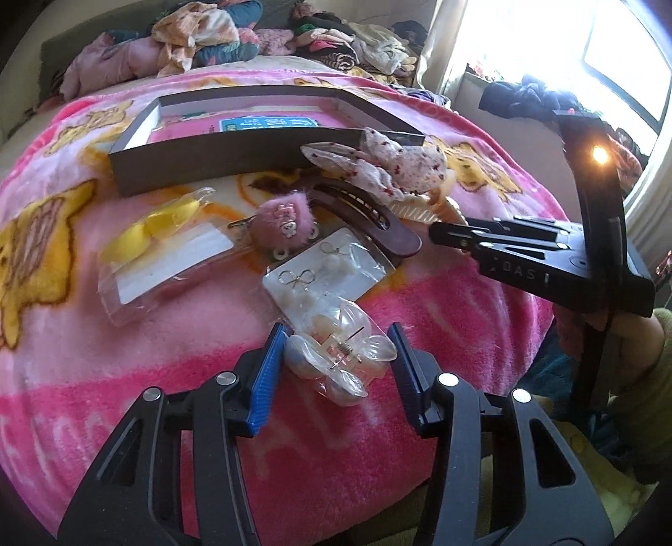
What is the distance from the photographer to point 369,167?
155 mm

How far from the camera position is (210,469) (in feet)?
0.127

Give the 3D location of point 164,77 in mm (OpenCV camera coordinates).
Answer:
(-666, -739, 627)

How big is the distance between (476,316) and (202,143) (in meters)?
0.231

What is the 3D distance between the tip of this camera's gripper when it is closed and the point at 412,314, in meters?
0.051

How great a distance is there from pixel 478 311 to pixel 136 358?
0.688 feet

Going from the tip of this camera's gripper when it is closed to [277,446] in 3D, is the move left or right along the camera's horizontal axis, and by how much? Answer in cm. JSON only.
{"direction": "left", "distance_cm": 2.6}

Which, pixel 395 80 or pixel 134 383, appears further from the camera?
pixel 395 80

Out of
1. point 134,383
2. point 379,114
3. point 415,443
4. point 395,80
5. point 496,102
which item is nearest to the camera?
point 134,383

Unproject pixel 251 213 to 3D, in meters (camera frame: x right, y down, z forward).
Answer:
(-0.057, -0.037, 0.167)

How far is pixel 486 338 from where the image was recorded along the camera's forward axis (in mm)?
148

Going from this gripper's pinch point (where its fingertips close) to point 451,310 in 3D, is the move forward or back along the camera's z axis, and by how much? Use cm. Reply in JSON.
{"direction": "forward", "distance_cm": 2.8}

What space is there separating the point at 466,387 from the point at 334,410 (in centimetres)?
6.6

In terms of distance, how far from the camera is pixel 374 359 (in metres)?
0.099

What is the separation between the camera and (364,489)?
0.293ft

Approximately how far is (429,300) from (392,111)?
1.487 feet

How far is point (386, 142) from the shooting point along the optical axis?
0.180 meters

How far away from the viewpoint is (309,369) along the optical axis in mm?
94

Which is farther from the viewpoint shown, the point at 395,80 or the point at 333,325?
the point at 395,80

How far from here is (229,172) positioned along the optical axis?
0.186 m

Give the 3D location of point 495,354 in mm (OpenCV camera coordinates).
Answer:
(108, 59, 144)

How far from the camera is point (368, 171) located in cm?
15.2

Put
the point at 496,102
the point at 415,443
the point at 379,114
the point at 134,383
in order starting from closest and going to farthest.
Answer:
the point at 134,383
the point at 415,443
the point at 379,114
the point at 496,102

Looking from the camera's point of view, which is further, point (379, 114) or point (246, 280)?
point (379, 114)

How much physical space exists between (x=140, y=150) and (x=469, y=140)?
528 mm

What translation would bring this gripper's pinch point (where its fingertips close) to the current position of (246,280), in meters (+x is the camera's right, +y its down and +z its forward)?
(-0.048, -0.028, 0.006)

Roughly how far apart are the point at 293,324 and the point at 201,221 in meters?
0.084
